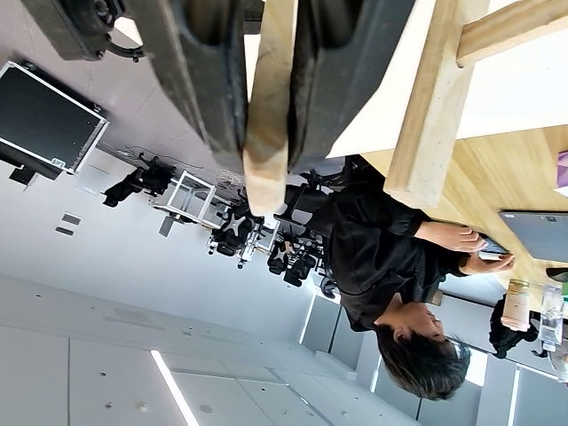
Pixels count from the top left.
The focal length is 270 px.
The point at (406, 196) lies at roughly 172mm from the camera.
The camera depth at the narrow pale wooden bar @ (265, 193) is 86mm.
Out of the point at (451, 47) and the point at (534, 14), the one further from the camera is the point at (451, 47).
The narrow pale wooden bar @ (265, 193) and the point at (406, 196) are 122mm apart.
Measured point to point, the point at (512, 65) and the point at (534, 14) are 233mm apart.
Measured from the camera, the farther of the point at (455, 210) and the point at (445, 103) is the point at (455, 210).
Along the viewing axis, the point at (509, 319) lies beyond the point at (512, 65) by 741mm.
